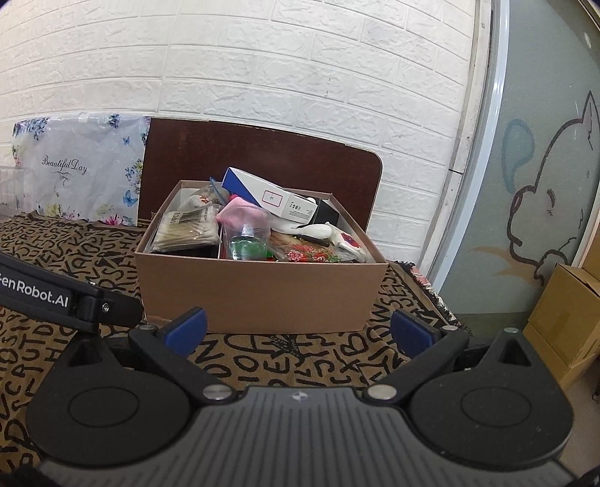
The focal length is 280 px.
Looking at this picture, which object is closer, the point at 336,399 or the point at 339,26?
the point at 336,399

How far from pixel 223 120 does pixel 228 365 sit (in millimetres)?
474

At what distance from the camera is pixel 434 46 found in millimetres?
432

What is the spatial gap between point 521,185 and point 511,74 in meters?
0.296

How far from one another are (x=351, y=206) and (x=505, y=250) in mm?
490

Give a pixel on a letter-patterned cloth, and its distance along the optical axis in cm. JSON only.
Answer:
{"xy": [300, 360], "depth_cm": 29.9}

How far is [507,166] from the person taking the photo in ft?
1.750

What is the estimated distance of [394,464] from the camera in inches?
1.40

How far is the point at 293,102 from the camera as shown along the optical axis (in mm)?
519

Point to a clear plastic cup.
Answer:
(245, 240)

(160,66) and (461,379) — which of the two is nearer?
(461,379)

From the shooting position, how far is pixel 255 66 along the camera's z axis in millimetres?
479

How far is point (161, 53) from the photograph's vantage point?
0.435 m

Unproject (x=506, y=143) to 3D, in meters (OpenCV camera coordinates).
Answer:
(0.497, -0.250, 0.506)

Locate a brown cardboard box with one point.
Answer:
[262, 289]

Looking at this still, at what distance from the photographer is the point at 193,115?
509 millimetres

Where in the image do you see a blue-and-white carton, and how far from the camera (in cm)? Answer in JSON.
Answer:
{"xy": [269, 195], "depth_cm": 36.7}

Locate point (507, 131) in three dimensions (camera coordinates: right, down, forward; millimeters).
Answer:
(499, -278, 493)

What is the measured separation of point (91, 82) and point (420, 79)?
0.757 meters

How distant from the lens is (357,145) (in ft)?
1.858
